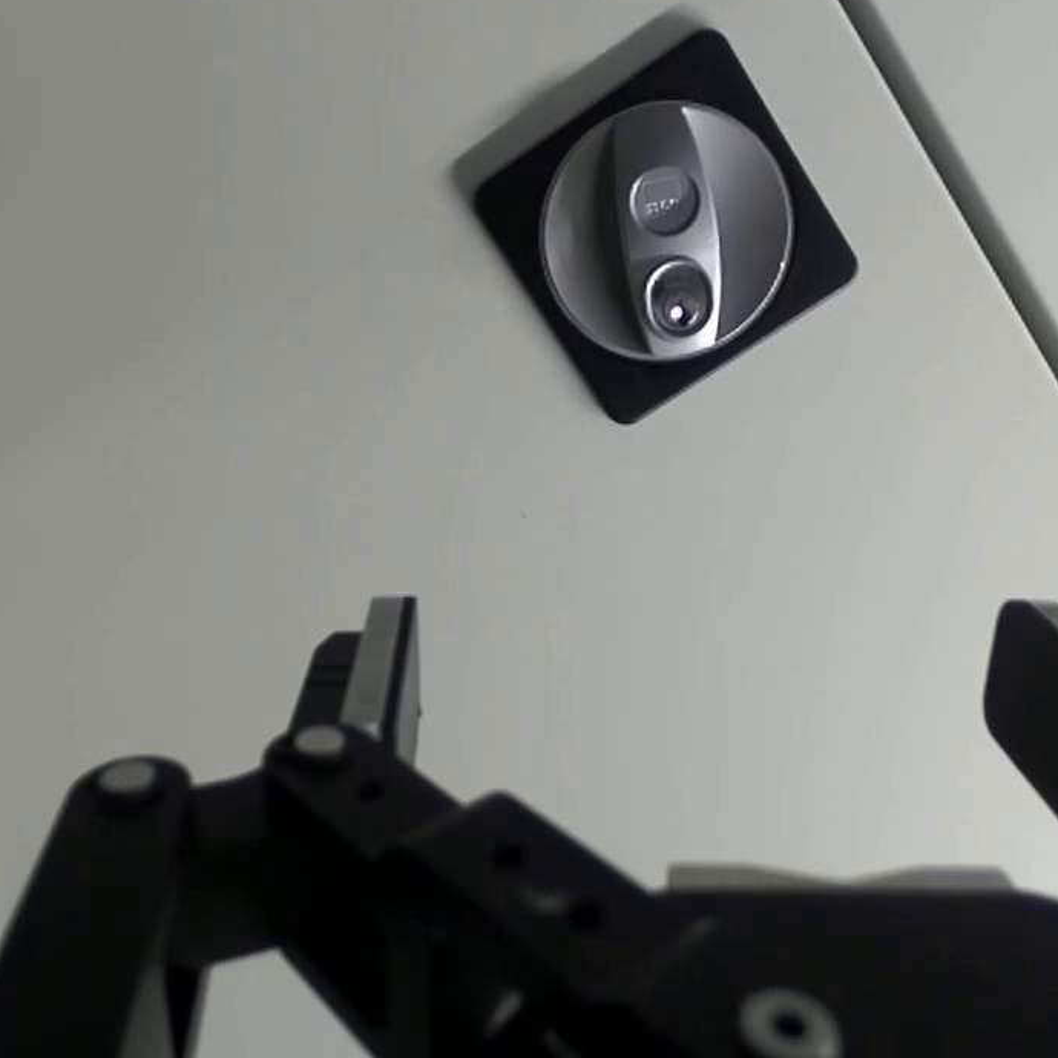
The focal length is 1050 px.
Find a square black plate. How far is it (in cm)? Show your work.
Location: (695, 74)
Edges: (540, 309), (789, 147)
Size in pixels = sqrt((789 - 540)^2 + (309 - 147)^2) = 297 px
Real size ≈ 8.6 cm
Distance from the camera = focal length * real size / size in pixels = 1050 * 8.6 / 297 = 30.4 cm
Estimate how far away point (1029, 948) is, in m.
0.080
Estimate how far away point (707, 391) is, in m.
0.326
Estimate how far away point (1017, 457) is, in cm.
32.6
